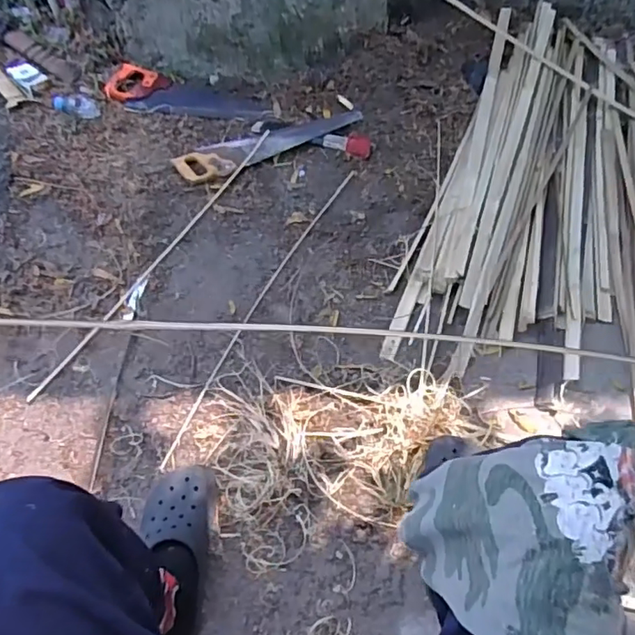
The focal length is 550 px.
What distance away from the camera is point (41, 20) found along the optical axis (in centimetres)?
169.6

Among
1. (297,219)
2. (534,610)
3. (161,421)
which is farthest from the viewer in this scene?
(297,219)

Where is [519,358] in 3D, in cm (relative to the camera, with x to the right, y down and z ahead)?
(43.0, 8.8, 114.2)

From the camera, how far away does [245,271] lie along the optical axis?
131.5 cm

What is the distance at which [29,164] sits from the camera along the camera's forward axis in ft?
4.77

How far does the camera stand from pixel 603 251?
1.31 metres

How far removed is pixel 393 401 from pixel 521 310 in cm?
38.0

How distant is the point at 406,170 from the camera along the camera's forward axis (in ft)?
4.88

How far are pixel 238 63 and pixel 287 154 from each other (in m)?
0.39

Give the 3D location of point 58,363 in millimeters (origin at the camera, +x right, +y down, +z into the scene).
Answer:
(-535, 99, 1175)

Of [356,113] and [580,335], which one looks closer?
[580,335]

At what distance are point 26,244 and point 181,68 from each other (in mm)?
741

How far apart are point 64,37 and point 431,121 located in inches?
42.88

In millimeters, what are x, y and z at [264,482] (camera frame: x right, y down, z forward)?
(-93, 298, 979)

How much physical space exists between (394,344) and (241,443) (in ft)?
1.28

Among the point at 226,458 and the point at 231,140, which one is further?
the point at 231,140

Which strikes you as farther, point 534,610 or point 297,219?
point 297,219

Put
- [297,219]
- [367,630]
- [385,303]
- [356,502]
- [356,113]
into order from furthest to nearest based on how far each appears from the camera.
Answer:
[356,113], [297,219], [385,303], [356,502], [367,630]

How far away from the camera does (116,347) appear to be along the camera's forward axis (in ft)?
3.92

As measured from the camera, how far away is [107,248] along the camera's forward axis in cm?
134.1

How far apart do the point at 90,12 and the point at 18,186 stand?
665 mm

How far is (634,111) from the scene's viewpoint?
1.59 metres

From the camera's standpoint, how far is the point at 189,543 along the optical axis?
34.50 inches
